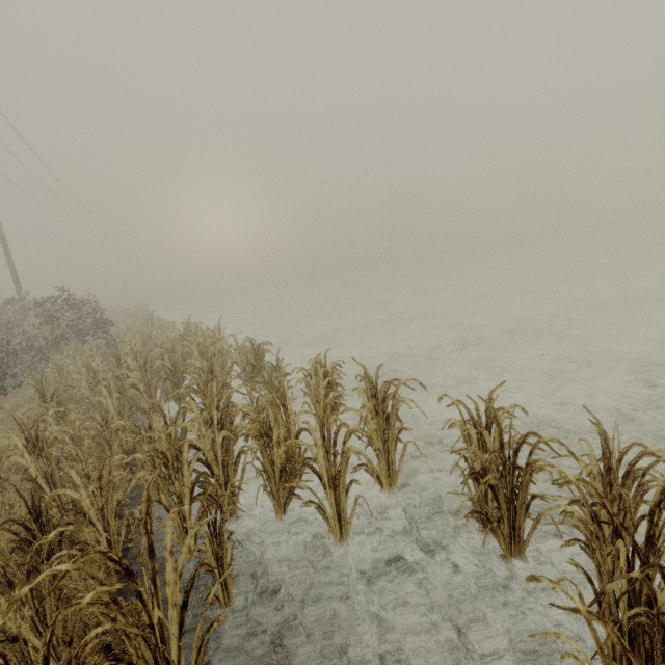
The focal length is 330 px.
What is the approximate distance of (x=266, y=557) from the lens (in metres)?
3.87

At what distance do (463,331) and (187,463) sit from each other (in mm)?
10230

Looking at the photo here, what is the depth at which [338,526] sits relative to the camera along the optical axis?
3.80m

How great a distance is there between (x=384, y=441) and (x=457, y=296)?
15945mm

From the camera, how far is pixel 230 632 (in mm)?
3100

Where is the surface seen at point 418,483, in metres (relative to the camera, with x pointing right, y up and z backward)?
(1.23, -2.16, -4.75)

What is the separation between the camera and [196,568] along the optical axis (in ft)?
7.99

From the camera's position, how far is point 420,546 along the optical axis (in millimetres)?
3771

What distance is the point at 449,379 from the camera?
26.3 ft

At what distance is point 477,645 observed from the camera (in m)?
2.76

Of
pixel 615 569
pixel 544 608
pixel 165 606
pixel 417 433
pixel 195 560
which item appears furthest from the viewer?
pixel 417 433

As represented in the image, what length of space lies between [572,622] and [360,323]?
1333cm

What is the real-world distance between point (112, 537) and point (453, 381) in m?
6.86

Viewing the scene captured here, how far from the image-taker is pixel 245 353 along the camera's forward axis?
8.86 meters

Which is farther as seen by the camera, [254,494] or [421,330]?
[421,330]

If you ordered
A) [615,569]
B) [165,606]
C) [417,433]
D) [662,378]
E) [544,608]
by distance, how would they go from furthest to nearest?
[662,378]
[417,433]
[165,606]
[544,608]
[615,569]

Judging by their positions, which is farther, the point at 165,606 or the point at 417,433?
the point at 417,433

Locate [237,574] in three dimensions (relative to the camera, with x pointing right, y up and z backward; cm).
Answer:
(-106, -269, -370)

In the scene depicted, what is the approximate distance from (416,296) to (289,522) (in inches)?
712

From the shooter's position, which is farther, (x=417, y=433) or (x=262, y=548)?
(x=417, y=433)

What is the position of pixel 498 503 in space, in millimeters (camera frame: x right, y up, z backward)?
(1634, -1685, -3277)
